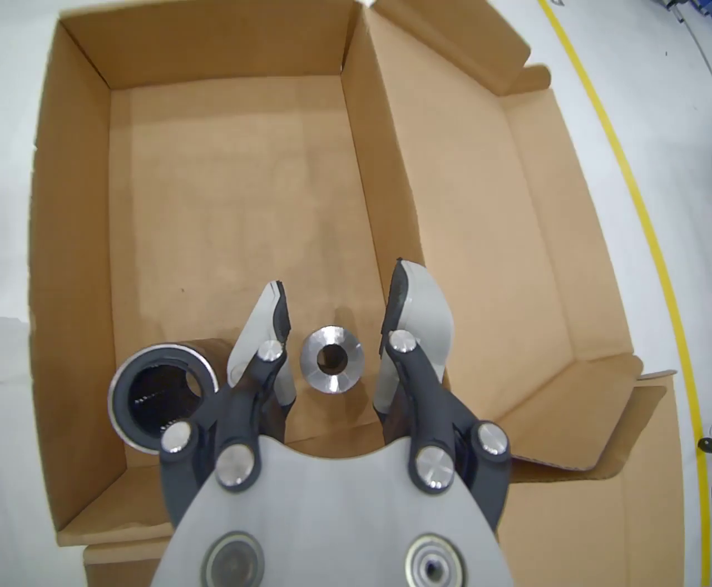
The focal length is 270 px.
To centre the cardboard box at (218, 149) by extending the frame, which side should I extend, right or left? Left.
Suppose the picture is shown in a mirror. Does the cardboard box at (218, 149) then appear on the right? Yes.
